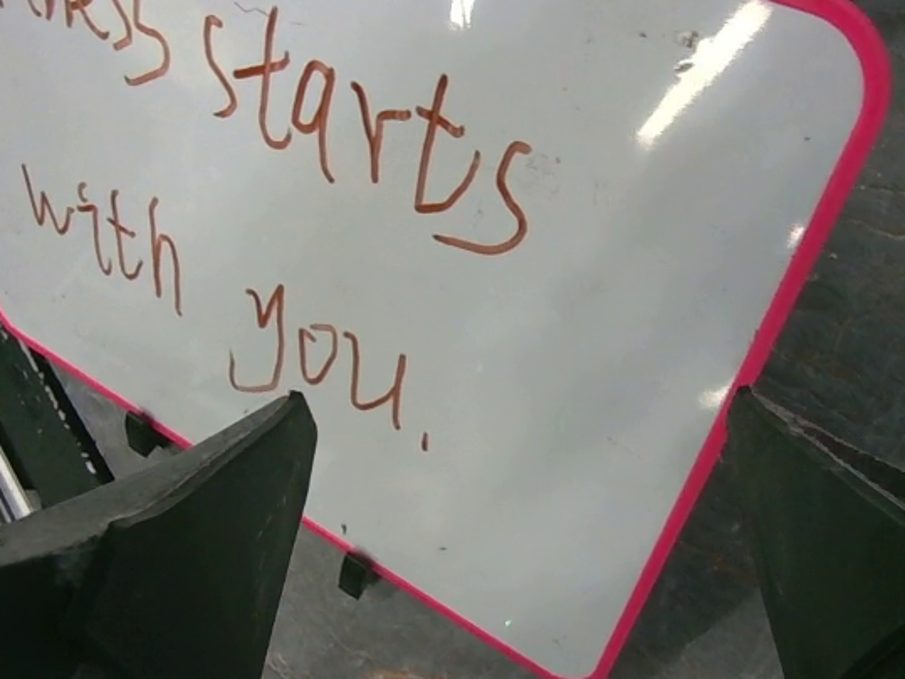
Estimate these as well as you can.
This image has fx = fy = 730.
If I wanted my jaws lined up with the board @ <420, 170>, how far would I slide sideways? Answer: Looks like 1.4 in left.
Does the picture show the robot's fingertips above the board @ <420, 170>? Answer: No.
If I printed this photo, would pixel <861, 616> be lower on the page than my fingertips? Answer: Yes.
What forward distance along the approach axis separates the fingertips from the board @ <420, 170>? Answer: 4.5 in along the approach axis.
